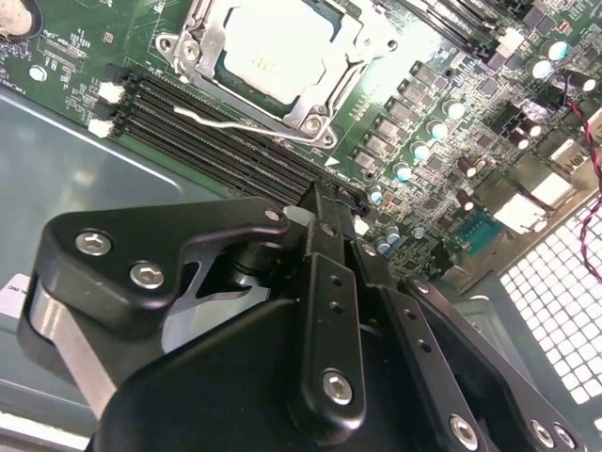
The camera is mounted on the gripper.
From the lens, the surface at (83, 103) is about 19.7 centimetres away.
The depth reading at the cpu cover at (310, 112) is 19.1 centimetres.
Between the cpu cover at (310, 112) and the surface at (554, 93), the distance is 11.7 centimetres.
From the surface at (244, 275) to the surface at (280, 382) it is 4.4 centimetres.
